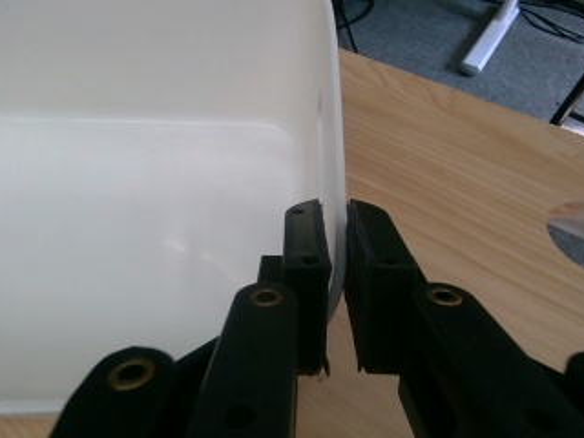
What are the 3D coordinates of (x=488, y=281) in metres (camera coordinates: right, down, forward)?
(0.100, 0.032, 0.201)

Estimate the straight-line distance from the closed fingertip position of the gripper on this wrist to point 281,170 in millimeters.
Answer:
130

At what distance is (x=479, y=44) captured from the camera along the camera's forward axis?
1354 millimetres

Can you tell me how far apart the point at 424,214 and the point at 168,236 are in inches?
5.57

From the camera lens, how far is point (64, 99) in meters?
0.247

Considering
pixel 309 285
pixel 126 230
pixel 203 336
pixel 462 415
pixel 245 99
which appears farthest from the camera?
pixel 245 99

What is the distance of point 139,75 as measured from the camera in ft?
0.771

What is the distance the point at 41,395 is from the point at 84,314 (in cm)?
3.6

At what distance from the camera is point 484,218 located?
0.225m

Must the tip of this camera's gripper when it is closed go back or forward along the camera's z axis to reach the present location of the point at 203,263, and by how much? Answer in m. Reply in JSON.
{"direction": "forward", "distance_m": 0.089}

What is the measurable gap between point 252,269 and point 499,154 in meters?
0.176

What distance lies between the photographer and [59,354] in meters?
0.174

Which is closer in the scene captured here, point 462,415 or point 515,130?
point 462,415

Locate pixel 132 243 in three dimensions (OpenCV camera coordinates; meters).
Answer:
(-0.083, 0.013, 0.207)

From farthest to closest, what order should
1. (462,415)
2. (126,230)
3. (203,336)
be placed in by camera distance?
(126,230) → (203,336) → (462,415)

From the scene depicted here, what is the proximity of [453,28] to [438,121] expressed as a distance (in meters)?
1.467

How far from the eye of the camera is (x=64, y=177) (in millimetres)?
230

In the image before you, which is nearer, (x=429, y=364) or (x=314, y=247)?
(x=429, y=364)

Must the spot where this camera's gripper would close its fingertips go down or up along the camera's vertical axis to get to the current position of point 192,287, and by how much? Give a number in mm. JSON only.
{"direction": "down", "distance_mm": 27}

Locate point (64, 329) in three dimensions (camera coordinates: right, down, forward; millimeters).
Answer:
(-104, 51, 181)

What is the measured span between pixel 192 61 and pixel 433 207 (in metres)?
0.162

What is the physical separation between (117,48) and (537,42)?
5.460 ft

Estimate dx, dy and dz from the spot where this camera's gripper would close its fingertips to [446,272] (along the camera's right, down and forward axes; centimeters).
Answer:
(7.0, 2.1, 9.0)

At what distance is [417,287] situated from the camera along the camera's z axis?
0.244 feet

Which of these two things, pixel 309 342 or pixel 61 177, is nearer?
pixel 309 342

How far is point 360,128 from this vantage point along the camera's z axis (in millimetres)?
265

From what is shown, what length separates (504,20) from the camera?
1.428m
